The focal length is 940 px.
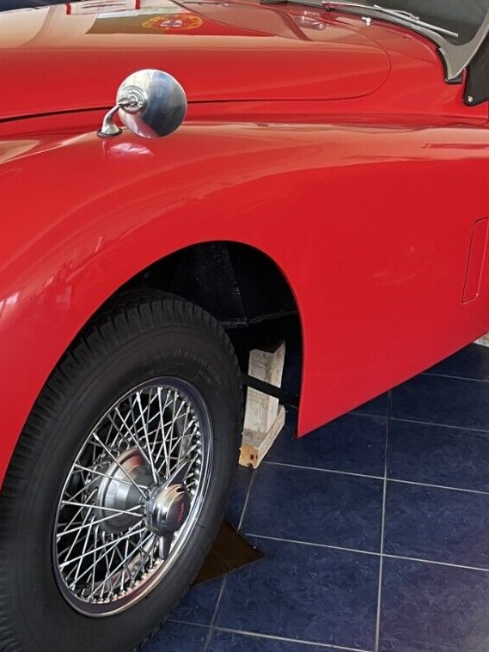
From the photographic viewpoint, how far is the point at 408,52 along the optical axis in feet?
7.44

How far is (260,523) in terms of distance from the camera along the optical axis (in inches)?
87.4

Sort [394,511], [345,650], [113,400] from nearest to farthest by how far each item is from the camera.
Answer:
1. [113,400]
2. [345,650]
3. [394,511]

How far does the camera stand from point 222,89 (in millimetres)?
1865

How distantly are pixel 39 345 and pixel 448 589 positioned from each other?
1140 mm

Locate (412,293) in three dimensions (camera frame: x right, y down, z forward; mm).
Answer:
(378, -75, 2106)

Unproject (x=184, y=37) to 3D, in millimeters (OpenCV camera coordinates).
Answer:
(-131, -630, 2010)

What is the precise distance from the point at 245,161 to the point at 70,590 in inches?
31.9

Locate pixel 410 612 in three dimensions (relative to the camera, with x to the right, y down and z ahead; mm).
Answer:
(342, 590, 1966)

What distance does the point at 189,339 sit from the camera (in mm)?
1638

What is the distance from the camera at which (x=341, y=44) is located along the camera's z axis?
216 cm

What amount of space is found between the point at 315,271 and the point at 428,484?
0.83m

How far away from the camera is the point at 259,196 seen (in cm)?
167

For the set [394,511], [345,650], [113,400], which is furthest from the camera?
[394,511]

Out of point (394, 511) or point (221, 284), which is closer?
point (221, 284)

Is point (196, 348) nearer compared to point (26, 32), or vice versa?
point (196, 348)

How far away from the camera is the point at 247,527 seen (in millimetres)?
2205

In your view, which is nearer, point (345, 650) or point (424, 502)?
point (345, 650)

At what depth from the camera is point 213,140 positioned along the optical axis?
1651 mm

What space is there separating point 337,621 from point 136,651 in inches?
16.3

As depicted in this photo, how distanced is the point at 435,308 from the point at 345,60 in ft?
2.01

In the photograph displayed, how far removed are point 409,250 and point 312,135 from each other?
378 millimetres

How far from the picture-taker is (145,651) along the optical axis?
184cm
